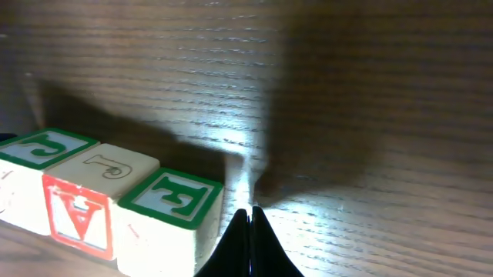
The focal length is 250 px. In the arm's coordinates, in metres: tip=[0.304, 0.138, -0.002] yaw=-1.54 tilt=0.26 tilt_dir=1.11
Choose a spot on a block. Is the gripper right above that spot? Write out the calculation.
Block: at (88, 181)
Going straight down, the gripper lands at: (249, 212)
Offset right in the image ≈ -0.053 m
Offset up in the image ≈ 0.021 m
Image right, in the arm's axes = (cos(yaw), sin(yaw)) = (cos(-1.54), sin(-1.54)) = (0.031, -1.000)
Image up, in the arm's axes = (-sin(yaw), cos(yaw)) = (1.000, 0.031)
Move = offset right × image right + offset up × image up = -0.053 × (0.031, -1.000) + 0.021 × (1.000, 0.031) = (0.019, 0.054) m
Target = tip + move = (0.304, 0.138) + (0.019, 0.054) = (0.323, 0.192) m
Distance to move = √(0.019² + 0.054²) = 0.057 m
Lined up (within 0.02 m)? 0.057 ≥ 0.02, so no
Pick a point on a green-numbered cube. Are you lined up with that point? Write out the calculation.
Green-numbered cube: at (170, 207)
Going straight down, the gripper lands at: (249, 212)
Offset right in the image ≈ -0.024 m
Offset up in the image ≈ 0.013 m
Image right, in the arm's axes = (cos(yaw), sin(yaw)) = (cos(-1.54), sin(-1.54)) = (0.031, -1.000)
Image up, in the arm's axes = (-sin(yaw), cos(yaw)) = (1.000, 0.031)
Move = offset right × image right + offset up × image up = -0.024 × (0.031, -1.000) + 0.013 × (1.000, 0.031) = (0.012, 0.024) m
Target = tip + move = (0.304, 0.138) + (0.012, 0.024) = (0.316, 0.162) m
Distance to move = √(0.012² + 0.024²) = 0.027 m
Lined up (within 0.02 m)? 0.027 ≥ 0.02, so no
